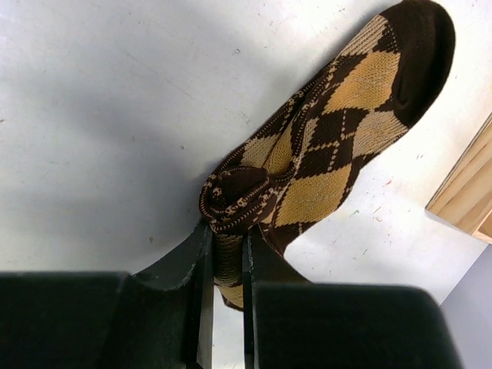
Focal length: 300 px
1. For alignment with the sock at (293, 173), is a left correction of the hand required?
No.
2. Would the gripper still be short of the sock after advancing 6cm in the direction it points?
No.
